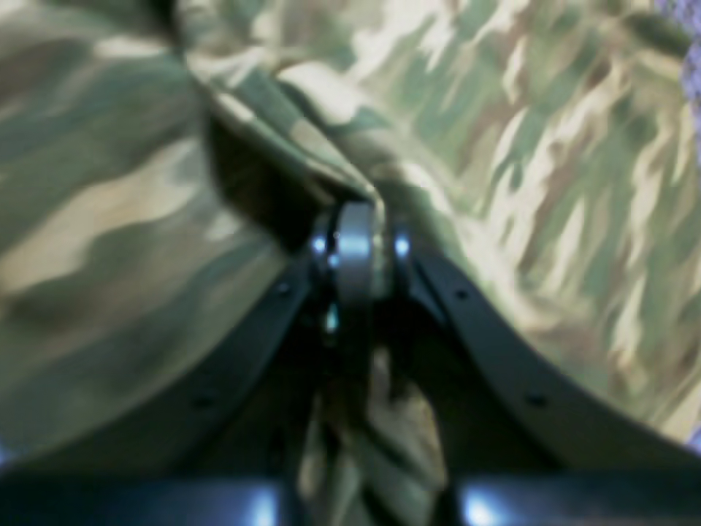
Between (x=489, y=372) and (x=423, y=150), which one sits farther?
(x=423, y=150)

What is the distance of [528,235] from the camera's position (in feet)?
0.582

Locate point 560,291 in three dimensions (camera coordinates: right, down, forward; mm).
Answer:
(97, 13, 178)

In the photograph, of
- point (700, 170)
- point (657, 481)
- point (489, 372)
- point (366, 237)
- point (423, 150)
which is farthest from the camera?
point (700, 170)

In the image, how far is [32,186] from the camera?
0.110 m

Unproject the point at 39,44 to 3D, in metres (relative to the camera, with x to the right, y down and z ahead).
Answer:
(-0.086, -0.060, 0.115)

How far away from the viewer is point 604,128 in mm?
216

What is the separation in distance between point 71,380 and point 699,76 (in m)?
0.398

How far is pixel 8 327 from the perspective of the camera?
10.6 centimetres

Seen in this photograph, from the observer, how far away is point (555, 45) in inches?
8.47

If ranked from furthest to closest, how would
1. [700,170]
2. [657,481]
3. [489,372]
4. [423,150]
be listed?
[700,170], [423,150], [489,372], [657,481]

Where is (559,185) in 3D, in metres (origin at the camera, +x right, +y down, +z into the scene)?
(0.104, -0.039, 0.192)

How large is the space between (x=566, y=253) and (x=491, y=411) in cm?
15.3

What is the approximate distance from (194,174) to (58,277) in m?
0.045

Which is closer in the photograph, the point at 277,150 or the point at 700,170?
the point at 277,150

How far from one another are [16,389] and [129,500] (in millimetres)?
93

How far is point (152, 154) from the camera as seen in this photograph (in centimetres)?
12.3

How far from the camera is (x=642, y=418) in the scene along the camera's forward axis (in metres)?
0.182

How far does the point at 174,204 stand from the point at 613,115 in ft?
0.776

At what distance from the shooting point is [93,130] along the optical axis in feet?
0.383

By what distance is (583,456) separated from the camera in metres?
0.046

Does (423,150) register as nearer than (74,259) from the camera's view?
No

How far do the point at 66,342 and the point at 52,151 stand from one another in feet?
0.169
